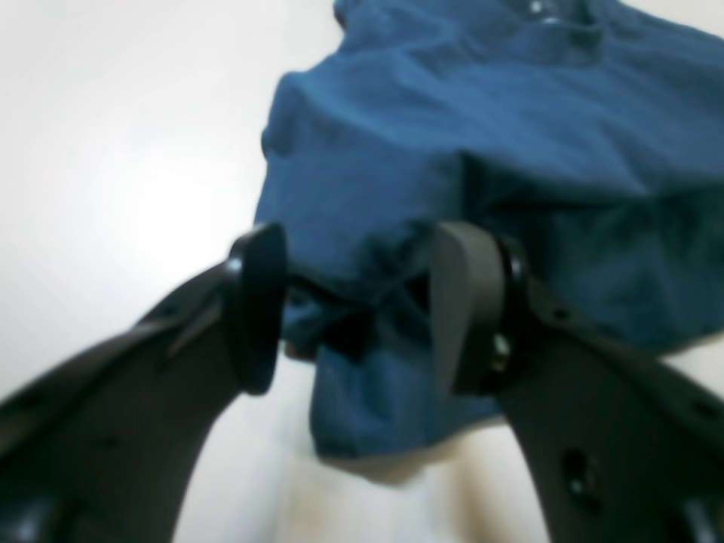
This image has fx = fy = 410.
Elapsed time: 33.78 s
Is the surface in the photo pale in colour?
Yes, the surface is pale.
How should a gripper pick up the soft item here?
Pinch a raised fold and lift gently.
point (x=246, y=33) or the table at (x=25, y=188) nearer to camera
table at (x=25, y=188)
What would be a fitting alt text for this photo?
A crumpled dark blue cloth lies on a pale surface in front of two dark gripper fingers.
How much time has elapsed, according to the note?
33.78 s
